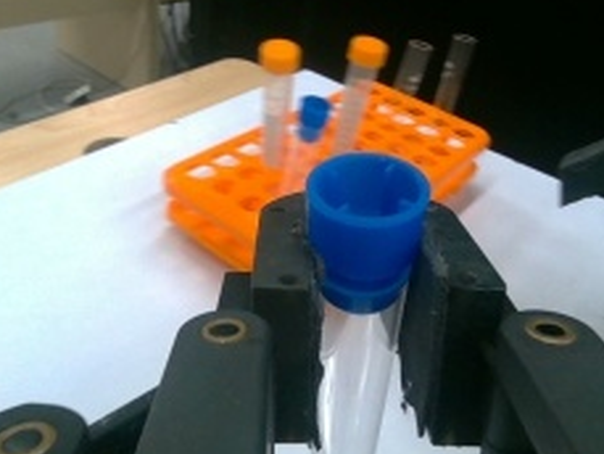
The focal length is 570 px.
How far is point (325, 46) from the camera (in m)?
1.377
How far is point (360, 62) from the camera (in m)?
0.344
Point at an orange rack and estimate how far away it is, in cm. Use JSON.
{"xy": [220, 183], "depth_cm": 35.5}
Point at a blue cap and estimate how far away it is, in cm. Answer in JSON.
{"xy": [365, 188], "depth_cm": 9.2}
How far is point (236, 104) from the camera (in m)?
0.548
